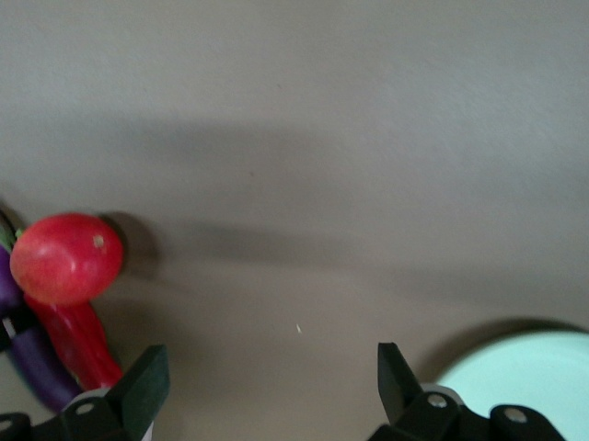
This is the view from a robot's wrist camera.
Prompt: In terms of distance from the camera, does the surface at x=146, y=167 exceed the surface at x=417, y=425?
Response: yes

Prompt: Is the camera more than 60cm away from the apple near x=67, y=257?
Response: no

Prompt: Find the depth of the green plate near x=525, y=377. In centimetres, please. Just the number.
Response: 31.3

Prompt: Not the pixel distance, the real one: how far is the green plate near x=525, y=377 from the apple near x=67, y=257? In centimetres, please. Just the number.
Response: 40.0

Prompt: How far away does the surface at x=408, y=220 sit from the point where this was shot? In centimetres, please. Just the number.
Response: 29.5

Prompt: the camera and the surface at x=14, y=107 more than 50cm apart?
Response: no

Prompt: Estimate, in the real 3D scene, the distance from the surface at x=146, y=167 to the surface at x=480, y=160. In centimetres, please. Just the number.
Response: 27.5

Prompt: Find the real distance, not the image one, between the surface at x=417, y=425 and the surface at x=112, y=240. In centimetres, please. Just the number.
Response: 28.0

